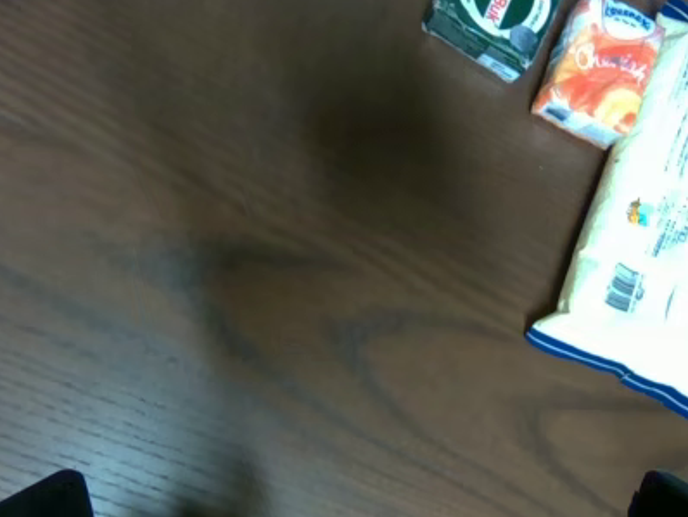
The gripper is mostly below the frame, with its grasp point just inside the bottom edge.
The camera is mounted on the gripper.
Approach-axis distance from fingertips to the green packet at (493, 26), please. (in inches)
approximately 10.0 in

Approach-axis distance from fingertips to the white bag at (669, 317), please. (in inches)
approximately 7.5 in

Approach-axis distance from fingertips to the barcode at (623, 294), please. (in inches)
approximately 7.8 in

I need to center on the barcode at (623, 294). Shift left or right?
right

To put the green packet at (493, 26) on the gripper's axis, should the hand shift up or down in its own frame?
up

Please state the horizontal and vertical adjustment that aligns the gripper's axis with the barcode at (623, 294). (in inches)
5.6 in to the right; 2.0 in down

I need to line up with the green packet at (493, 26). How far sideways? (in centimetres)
7.2 cm to the right

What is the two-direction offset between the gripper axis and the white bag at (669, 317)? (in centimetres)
16.5 cm to the right; 6.1 cm down

